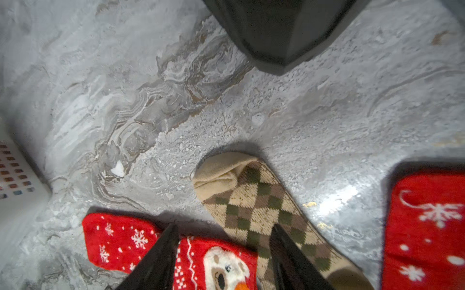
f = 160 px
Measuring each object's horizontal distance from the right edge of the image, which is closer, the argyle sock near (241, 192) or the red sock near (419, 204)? The red sock.
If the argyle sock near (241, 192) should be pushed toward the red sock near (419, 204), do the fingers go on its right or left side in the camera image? Left.
